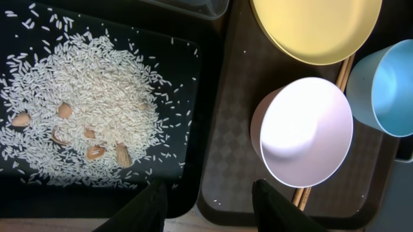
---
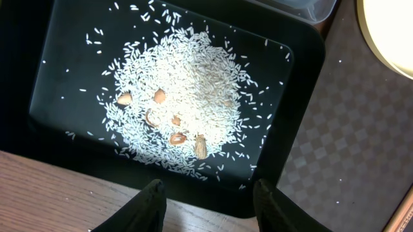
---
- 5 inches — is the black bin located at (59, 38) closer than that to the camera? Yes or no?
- No
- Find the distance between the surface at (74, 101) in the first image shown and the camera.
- Roughly 7.7 inches.
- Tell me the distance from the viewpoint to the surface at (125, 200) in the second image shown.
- Somewhere near 9.2 inches.
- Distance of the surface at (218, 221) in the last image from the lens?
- I'd say 9.5 inches.
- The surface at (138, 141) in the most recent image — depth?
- 8.8 inches, roughly.
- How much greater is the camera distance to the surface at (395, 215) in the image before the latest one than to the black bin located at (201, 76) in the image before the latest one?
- I'd say 2.8 inches.
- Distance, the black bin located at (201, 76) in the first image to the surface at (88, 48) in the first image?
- The distance is about 4.4 inches.
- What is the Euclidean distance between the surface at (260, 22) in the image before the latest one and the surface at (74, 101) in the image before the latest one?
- I get 8.2 inches.
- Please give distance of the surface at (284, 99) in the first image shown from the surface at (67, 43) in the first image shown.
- roughly 9.2 inches
